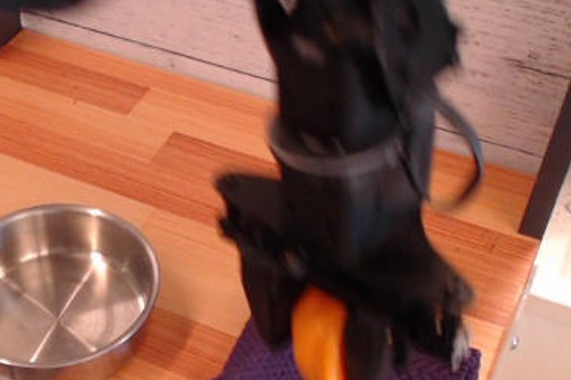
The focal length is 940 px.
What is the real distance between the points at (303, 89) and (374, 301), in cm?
8.1
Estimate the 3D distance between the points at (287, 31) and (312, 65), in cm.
1.2
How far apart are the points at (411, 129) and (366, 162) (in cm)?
3.0
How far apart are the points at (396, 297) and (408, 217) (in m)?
0.029
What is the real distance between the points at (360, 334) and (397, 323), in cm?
1.3
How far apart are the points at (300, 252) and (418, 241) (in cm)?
3.8
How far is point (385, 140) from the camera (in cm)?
27.7
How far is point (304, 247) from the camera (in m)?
0.312
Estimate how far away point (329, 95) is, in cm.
26.4
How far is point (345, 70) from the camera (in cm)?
25.4
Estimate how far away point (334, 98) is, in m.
0.263
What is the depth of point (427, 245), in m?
0.306
